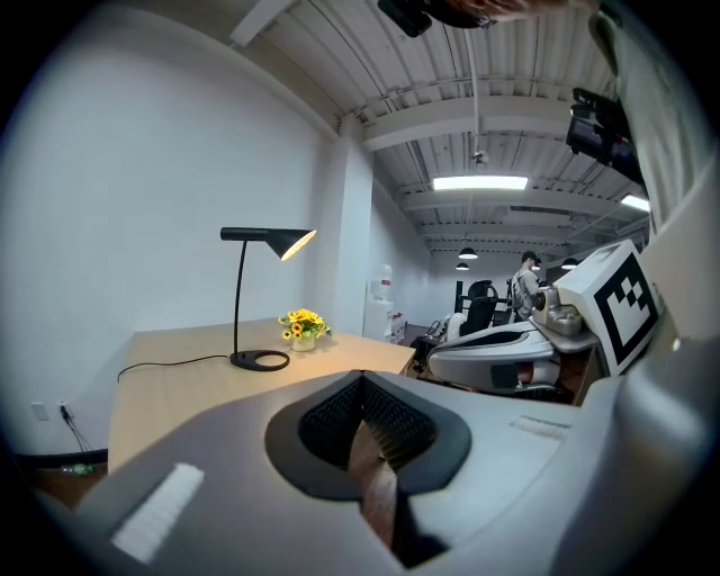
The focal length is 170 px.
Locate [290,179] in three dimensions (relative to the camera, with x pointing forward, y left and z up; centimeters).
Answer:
(114.1, 54.5, 84.3)

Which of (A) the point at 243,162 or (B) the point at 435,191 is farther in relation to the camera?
(B) the point at 435,191

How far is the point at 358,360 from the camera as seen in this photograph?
2.013 ft

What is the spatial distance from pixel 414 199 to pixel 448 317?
2.669 m

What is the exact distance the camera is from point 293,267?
126.3 cm

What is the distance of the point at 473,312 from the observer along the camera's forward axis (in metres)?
1.046

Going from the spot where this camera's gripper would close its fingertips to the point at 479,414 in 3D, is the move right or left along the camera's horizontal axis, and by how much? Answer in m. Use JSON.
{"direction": "right", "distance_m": 0.037}

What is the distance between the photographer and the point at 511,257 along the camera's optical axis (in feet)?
12.656

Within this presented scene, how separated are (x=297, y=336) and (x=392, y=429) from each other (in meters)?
0.589

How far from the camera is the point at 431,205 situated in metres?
2.949

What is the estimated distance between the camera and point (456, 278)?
4.469 m

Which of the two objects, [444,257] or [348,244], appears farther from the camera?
[444,257]

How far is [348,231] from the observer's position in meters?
1.468

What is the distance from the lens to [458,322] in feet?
4.155

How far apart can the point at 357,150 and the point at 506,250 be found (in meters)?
4.819

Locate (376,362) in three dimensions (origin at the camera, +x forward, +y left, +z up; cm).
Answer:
(60.2, -5.8, -28.3)

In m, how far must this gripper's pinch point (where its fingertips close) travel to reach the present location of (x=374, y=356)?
0.602

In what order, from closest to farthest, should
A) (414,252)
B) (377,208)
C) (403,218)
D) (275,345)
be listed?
(275,345) → (377,208) → (403,218) → (414,252)

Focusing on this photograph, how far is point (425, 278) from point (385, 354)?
191.49 inches

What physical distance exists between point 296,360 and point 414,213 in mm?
4281

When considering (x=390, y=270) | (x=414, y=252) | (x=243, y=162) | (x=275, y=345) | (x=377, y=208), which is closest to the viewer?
(x=275, y=345)

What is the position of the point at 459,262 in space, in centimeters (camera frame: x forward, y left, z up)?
(442.8, -281.9, 70.1)

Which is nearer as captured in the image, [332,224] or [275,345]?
[275,345]

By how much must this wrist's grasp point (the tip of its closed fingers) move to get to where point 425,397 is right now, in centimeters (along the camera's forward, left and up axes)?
(-4.5, -2.1, 0.4)

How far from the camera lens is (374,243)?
244.7 cm

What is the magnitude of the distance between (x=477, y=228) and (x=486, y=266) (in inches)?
43.63

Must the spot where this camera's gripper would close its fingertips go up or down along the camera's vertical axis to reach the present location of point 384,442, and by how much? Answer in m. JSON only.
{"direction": "down", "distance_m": 0.031}
